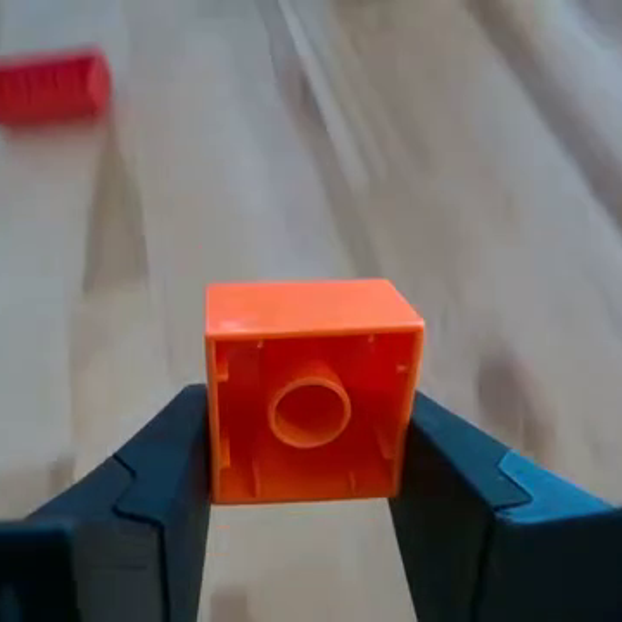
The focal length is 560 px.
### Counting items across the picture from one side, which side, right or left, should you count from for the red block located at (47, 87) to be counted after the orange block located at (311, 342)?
right

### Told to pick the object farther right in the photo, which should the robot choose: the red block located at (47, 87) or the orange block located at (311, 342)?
the orange block

